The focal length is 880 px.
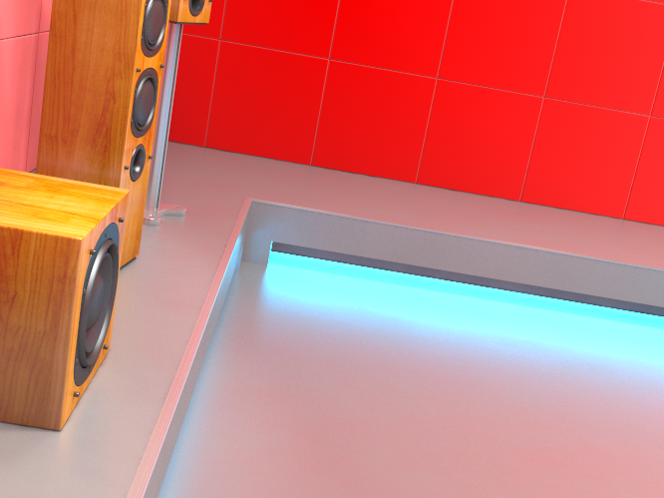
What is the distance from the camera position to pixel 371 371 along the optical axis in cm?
266

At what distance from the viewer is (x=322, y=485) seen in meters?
2.03

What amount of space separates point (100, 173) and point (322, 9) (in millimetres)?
1966

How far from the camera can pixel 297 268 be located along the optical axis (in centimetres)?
344

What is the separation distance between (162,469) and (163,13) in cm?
116

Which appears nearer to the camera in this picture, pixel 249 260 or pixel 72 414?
pixel 72 414

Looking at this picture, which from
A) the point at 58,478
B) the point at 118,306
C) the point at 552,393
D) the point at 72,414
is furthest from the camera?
the point at 552,393

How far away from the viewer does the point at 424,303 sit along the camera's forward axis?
332cm

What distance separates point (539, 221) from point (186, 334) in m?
2.20

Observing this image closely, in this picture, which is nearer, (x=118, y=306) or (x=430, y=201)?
(x=118, y=306)

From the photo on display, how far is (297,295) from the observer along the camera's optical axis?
10.4ft

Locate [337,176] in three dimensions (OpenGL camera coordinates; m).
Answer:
(0.02, 0.33, -4.00)

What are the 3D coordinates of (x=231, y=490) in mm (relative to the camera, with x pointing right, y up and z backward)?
(-217, -521, -1947)

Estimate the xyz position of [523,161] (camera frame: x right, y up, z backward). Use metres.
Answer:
(0.89, 0.41, -4.11)

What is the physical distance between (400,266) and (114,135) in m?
1.69

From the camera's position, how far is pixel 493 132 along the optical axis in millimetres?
4065

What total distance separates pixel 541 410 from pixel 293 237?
1.20 meters

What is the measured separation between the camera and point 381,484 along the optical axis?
2077 millimetres

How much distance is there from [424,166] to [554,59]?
30.0 inches

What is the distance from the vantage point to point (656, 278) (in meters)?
3.43

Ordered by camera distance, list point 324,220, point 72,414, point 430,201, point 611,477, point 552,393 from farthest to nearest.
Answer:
point 430,201
point 324,220
point 552,393
point 611,477
point 72,414

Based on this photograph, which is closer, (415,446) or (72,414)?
(72,414)

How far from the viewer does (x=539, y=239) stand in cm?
354
